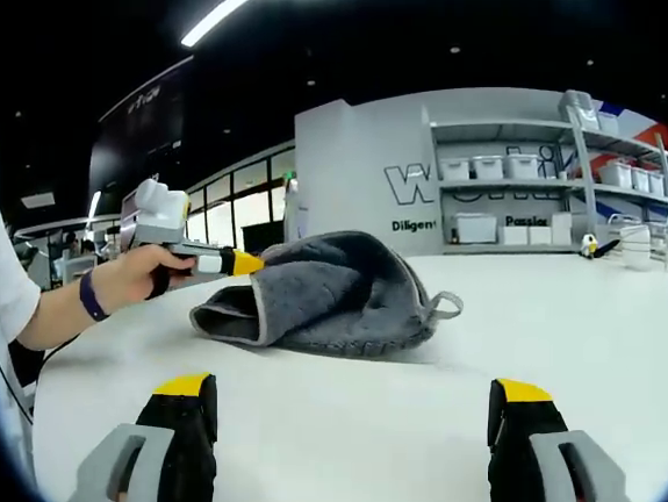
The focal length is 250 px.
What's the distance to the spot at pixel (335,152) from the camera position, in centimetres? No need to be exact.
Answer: 278 cm.
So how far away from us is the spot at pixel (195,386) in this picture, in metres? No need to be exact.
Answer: 0.08 m.
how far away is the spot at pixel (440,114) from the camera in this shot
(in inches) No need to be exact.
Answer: 93 in.
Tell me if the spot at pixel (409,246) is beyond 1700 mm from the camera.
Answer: Yes.
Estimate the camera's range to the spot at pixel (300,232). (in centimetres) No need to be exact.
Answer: 284 cm.
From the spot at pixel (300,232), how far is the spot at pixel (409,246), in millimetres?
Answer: 1255 mm.
